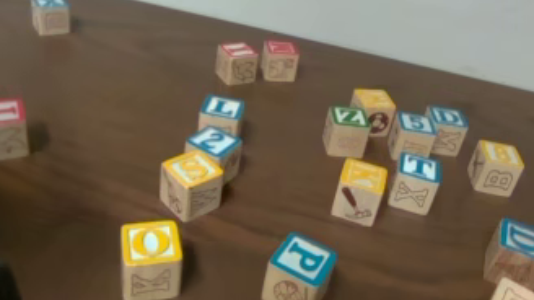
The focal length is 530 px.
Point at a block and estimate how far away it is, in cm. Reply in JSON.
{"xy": [303, 261], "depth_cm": 28.3}
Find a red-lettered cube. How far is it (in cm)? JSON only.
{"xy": [2, 136], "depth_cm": 35.1}
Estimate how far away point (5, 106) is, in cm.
36.0
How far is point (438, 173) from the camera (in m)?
0.379
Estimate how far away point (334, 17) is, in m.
0.609
